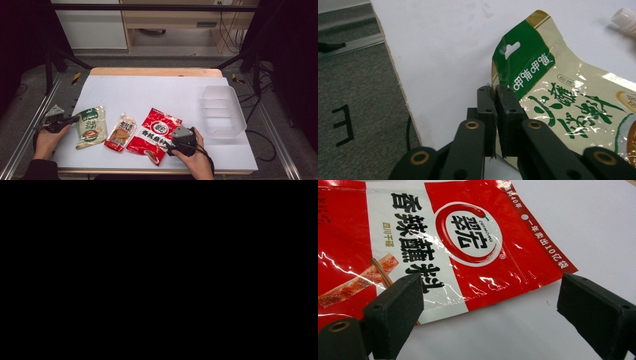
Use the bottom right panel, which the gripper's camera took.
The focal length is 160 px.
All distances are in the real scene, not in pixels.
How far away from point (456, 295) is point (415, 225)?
78mm

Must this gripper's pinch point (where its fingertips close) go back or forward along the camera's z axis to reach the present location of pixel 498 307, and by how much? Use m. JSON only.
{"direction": "forward", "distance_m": 0.022}

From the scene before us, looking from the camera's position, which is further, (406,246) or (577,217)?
(577,217)

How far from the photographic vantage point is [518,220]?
0.18 m

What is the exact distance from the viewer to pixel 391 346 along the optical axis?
0.06 meters

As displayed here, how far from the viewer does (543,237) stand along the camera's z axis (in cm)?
16.4

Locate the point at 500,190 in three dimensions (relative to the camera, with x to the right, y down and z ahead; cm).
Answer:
(2.9, -9.6, 19.6)

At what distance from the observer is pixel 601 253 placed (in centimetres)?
19.3

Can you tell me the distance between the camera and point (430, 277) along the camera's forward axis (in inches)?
5.09

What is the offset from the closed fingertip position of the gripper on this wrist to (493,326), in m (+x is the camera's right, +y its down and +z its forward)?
(0.005, 0.038, 0.014)

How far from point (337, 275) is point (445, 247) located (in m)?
0.08

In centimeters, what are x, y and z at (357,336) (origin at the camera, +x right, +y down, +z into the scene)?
(-3.8, 2.1, 5.1)

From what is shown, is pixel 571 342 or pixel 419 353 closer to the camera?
pixel 419 353

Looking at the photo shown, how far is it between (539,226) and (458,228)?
0.281 feet

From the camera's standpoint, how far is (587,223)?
215 mm

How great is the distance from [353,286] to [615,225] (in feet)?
1.01

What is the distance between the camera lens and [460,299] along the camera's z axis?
0.413 ft

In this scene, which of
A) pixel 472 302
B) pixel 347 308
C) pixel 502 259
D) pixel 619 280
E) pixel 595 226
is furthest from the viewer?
pixel 595 226

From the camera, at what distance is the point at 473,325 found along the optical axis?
0.404 feet

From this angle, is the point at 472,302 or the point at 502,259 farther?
the point at 502,259

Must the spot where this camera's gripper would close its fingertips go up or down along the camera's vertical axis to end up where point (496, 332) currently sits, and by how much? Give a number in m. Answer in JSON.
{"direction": "down", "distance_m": 0.042}

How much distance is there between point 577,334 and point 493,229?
0.12 meters

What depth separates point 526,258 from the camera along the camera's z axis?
0.15m

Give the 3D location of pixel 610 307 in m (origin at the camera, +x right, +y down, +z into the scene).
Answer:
(0.052, 0.015, 0.063)

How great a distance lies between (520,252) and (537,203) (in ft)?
0.33

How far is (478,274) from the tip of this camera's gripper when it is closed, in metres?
0.03

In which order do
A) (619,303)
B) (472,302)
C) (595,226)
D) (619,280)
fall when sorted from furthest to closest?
(595,226)
(619,280)
(472,302)
(619,303)
